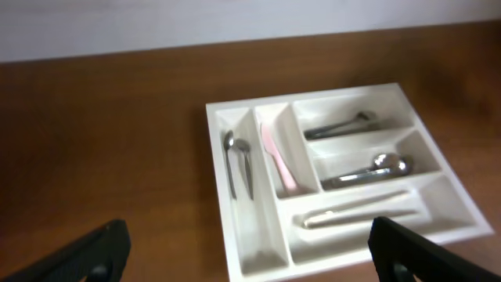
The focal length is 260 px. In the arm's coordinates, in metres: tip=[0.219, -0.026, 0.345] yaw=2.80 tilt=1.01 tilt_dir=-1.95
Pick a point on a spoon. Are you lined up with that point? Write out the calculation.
Spoon: pixel (228, 142)
Going straight down, the gripper lands at: (237, 280)
Gap right in the picture ≈ -0.024 m
Gap up in the picture ≈ 0.242 m
Picture right, in the arm's axes = (cos(yaw), sin(yaw)) = (cos(2.80), sin(2.80)) = (-0.942, 0.335)
Picture up, in the arm's axes = (-sin(yaw), cos(yaw)) = (-0.335, -0.942)
Move = gap right * picture right + gap up * picture up = -0.024 * (-0.942, 0.335) + 0.242 * (-0.335, -0.942) = (-0.058, -0.236) m
Goal = tip + move = (0.219, -0.026) + (-0.058, -0.236) = (0.161, -0.262) m
Distance to move = sqrt((-0.058)^2 + (-0.236)^2) = 0.243 m
Lined up (within 0.02 m)? 0.243 >= 0.02, so no
